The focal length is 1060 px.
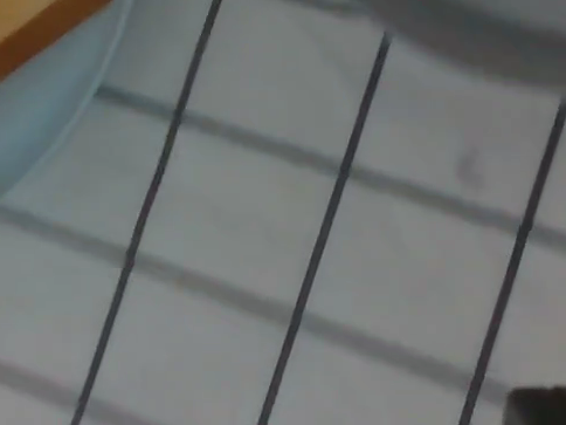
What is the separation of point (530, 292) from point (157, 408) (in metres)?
0.104

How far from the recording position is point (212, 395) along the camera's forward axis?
288 mm

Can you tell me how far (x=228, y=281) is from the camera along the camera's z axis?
0.291m

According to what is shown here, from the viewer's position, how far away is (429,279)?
0.932ft

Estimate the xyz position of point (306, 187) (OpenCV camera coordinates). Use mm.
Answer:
(7, -7, 292)

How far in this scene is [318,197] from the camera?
29.1cm

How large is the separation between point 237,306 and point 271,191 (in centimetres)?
3.3

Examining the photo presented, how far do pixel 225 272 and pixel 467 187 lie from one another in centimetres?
6.9

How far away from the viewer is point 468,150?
28.7 centimetres

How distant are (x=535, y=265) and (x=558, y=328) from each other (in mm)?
17

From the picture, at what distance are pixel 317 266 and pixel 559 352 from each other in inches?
2.58

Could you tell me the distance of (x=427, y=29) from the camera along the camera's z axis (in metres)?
0.279

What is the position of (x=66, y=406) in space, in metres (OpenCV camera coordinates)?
(-0.061, 0.054, 0.293)

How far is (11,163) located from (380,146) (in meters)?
0.104

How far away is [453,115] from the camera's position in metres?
0.289

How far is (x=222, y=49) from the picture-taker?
301mm

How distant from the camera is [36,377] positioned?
29.5cm

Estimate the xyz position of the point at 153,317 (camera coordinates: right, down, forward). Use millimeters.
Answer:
(-36, 29, 293)
